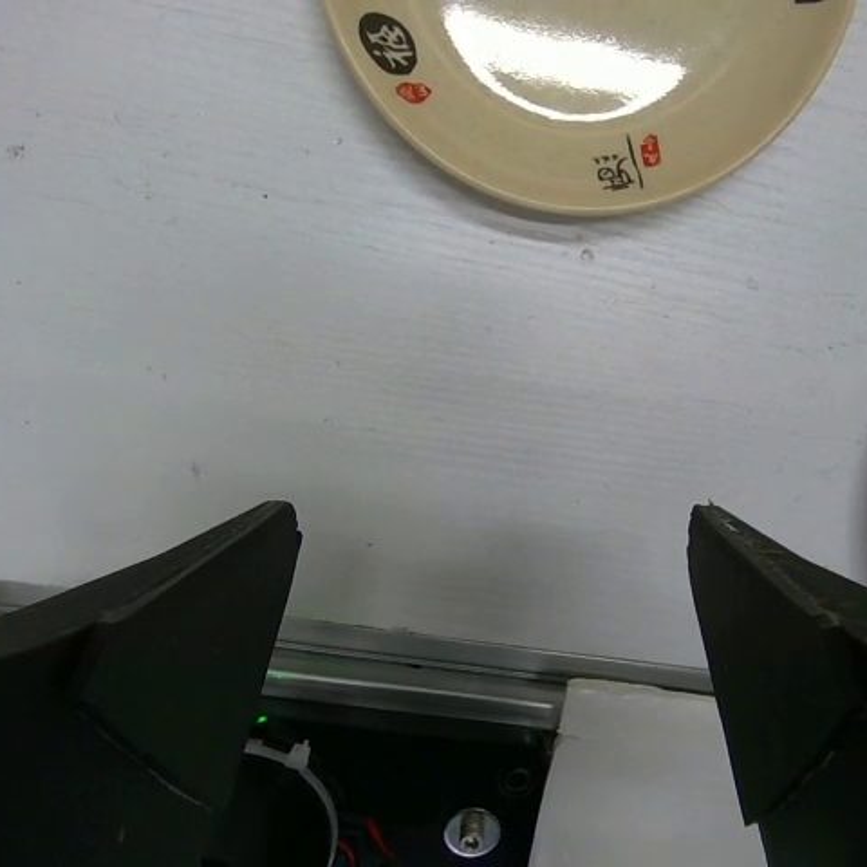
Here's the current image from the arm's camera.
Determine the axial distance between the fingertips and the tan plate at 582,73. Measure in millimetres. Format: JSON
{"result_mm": 132}
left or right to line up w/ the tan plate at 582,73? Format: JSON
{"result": "right"}
